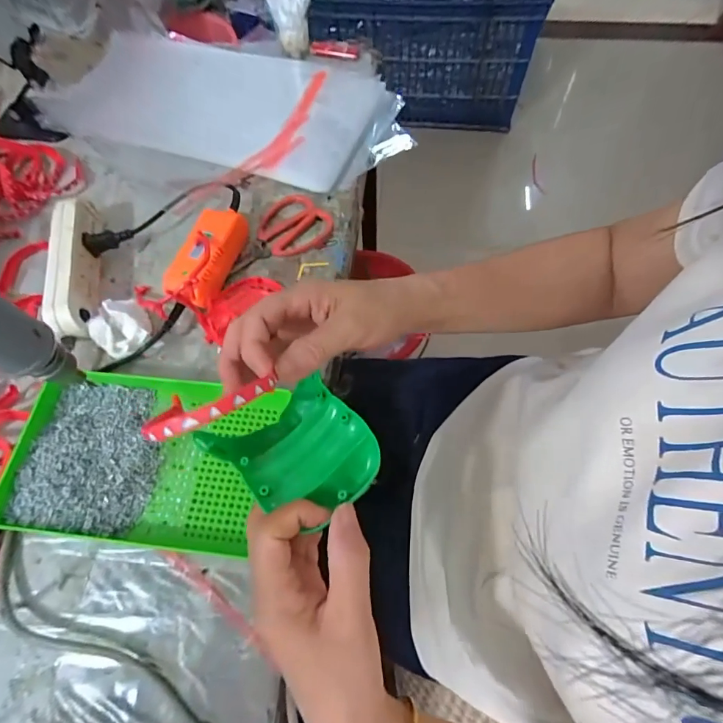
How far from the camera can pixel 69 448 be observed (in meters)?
0.387

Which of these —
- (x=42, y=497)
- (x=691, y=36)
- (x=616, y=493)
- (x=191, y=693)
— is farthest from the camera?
(x=691, y=36)

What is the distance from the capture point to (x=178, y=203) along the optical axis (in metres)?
0.520

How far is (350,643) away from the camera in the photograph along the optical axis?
210 mm

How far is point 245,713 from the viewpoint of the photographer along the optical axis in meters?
0.323

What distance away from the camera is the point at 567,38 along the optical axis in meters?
1.716

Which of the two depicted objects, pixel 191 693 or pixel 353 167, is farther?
pixel 353 167

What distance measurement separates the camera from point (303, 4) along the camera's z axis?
0.614 meters

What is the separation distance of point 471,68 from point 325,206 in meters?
1.216

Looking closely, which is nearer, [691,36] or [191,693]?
[191,693]

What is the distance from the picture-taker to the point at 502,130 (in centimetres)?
157.1

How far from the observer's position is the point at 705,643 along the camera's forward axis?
168mm

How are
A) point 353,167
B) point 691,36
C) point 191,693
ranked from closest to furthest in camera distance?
point 191,693
point 353,167
point 691,36

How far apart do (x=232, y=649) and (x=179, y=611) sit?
0.177ft

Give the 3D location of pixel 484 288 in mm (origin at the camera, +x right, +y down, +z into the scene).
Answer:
(94, -56, 320)

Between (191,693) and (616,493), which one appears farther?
(191,693)

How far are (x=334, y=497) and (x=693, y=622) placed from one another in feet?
0.582

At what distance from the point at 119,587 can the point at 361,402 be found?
275 mm

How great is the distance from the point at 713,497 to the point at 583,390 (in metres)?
0.089

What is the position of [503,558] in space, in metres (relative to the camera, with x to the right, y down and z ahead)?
(0.111, 0.154, 0.328)

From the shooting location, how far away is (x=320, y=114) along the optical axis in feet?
2.213

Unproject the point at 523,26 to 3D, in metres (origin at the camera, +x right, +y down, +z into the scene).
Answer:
(0.462, -0.956, 1.195)

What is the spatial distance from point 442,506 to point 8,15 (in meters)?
1.525
